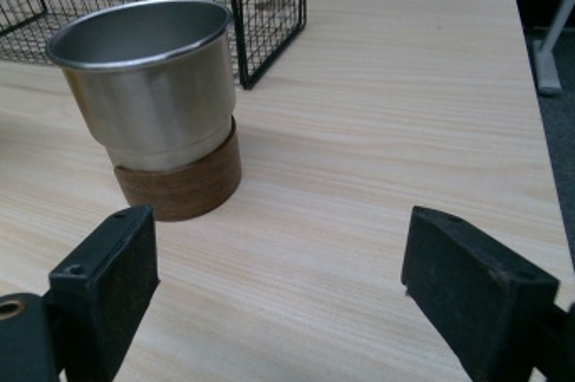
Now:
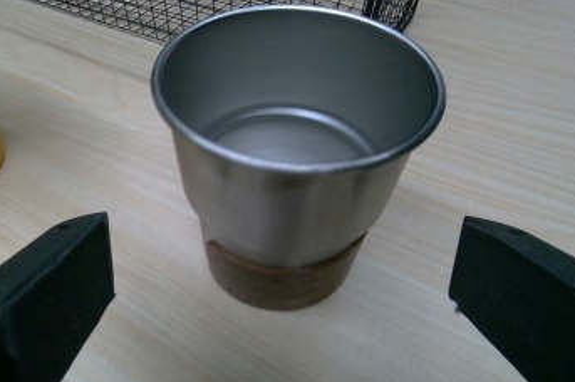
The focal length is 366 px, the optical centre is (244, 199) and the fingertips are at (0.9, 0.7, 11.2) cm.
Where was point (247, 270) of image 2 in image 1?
[140, 179]
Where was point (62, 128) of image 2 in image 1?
[19, 137]
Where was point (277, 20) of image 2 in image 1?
[138, 12]
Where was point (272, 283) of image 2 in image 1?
[160, 187]
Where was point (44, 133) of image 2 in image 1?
[4, 142]
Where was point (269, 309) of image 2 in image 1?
[172, 220]
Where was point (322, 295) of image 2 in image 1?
[214, 199]
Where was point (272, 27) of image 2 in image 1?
[134, 15]
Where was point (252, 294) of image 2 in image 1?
[154, 205]
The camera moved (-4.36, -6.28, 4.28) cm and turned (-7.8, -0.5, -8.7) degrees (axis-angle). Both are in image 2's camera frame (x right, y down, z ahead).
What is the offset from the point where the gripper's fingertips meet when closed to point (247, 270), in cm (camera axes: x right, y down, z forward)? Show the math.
Match in image 1: (140, 179)
Lens distortion: small
Without the rotation = (140, 179) rotated by (7.8, 0.5, 8.7) degrees = (150, 113)
Disparity in y = 113 - 270 = -157 px
Pixels from centre = 113 - 199 = -86 px
Depth = (focal length * move down - pixels from centre * move ahead) / disparity = (366 * (-6.28) - (-86) * 4.28) / (-157) = (-2298.48 - (-368.08)) / (-157) = -1930.4 / (-157) = 12.3 cm
Right of the camera = (x - centre x) * depth / focal length = (247 - 244) * 12.3 / 366 = 0.1 cm
Down from the camera = (y - centre y) * depth / focal length = (270 - 199) * 12.3 / 366 = 2.4 cm
From the fingertips = (right, down, depth) - fingertips = (0.1, 2.4, 12.3) - (0.9, 0.7, 11.2) = (-0.8, 1.7, 1.1) cm
Would the fingertips close on that exact spot? no
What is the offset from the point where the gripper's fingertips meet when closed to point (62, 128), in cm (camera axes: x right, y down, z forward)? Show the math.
Match in image 1: (19, 137)
Lens distortion: small
Without the rotation = (19, 137) rotated by (7.8, 0.5, 8.7) degrees = (31, 50)
Disparity in y = 50 - 128 = -78 px
Pixels from centre = 50 - 199 = -149 px
Depth = (focal length * move down - pixels from centre * move ahead) / disparity = (366 * (-6.28) - (-149) * 4.28) / (-78) = (-2298.48 - (-637.72)) / (-78) = -1660.76 / (-78) = 21.3 cm
Right of the camera = (x - centre x) * depth / focal length = (62 - 244) * 21.3 / 366 = -10.6 cm
Down from the camera = (y - centre y) * depth / focal length = (128 - 199) * 21.3 / 366 = -4.1 cm
From the fingertips = (right, down, depth) - fingertips = (-10.6, -4.1, 21.3) - (0.9, 0.7, 11.2) = (-11.5, -4.8, 10.1) cm
Would the fingertips close on that exact spot? no
